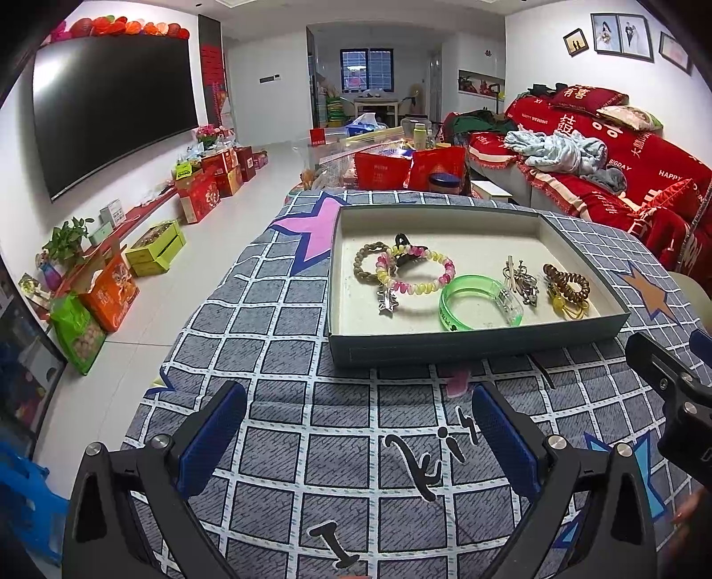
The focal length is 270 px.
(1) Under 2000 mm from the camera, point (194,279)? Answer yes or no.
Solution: Yes.
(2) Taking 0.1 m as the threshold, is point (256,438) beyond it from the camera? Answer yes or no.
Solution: Yes.
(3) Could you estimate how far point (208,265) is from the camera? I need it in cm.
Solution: 133.8 cm.
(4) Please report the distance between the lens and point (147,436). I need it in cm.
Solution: 14.2 cm.
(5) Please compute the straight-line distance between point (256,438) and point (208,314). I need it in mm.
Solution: 138 mm.
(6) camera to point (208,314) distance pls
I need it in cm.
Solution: 23.7 cm.
